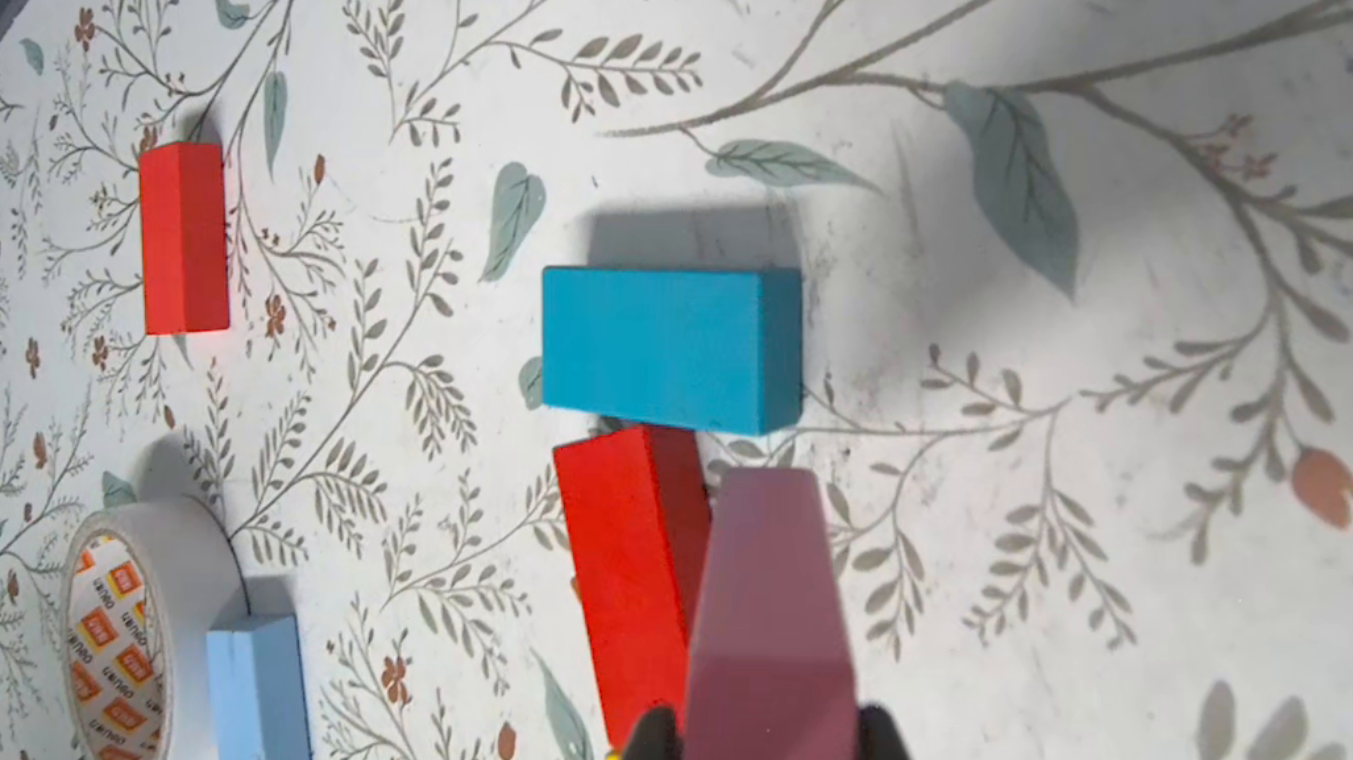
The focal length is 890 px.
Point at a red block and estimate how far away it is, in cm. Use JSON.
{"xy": [175, 170], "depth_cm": 29.5}
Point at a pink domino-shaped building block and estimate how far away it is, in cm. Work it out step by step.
Location: (773, 675)
Edge pixels: (683, 726), (856, 734)
Size in pixels = sqrt((856 - 683)^2 + (734 - 726)^2) = 173 px
Real size ≈ 1.5 cm
Distance from the camera = focal length * real size / size in pixels = 890 * 1.5 / 173 = 7.7 cm
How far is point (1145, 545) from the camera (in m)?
0.142
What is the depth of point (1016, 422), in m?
0.153
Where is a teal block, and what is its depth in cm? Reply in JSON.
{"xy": [659, 345], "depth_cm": 17.9}
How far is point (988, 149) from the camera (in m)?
0.156
